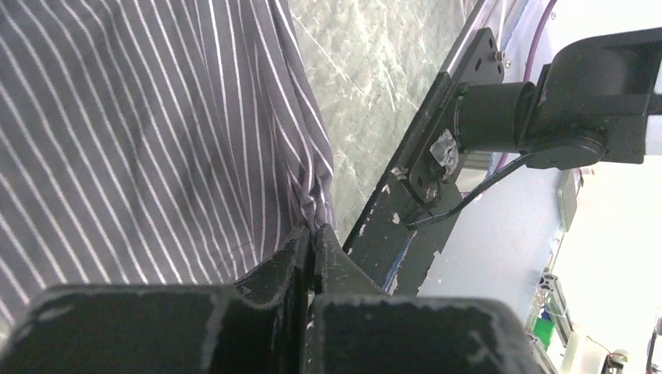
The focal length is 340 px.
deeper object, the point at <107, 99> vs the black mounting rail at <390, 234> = black mounting rail at <390, 234>
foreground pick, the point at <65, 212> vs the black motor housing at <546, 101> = point at <65, 212>
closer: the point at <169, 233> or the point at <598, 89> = point at <169, 233>
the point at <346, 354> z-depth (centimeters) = 3
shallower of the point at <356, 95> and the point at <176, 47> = point at <176, 47>
